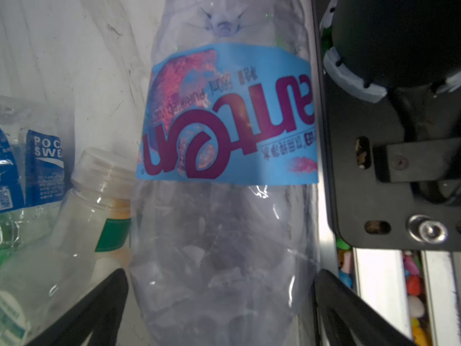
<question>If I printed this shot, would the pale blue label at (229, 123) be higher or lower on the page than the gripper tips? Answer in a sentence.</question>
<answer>The pale blue label at (229, 123) is higher in the shot.</answer>
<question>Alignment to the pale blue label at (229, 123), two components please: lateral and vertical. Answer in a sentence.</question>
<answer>Relative to where the gripper currently aims, the pale blue label at (229, 123) lies 0.2 centimeters to the right and 6.8 centimeters up.</answer>
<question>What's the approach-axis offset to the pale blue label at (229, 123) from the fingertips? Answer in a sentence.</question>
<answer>The gripper's remaining advance to be level with the pale blue label at (229, 123) is 1.8 centimeters.</answer>
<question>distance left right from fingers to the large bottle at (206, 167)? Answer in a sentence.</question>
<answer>The off-center distance of the large bottle at (206, 167) from the gripper centerline is 0.8 centimeters to the left.</answer>
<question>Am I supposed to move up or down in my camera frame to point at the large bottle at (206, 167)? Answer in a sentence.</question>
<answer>Per the wrist feed, pointing the jaws at the large bottle at (206, 167) needs a move up.</answer>
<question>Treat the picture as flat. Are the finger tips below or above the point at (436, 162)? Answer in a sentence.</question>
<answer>In the picture, the finger tips are below the point at (436, 162).</answer>
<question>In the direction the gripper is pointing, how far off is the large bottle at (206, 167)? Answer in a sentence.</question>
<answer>The approach depth from the fingertips to the large bottle at (206, 167) is about 1.2 centimeters.</answer>
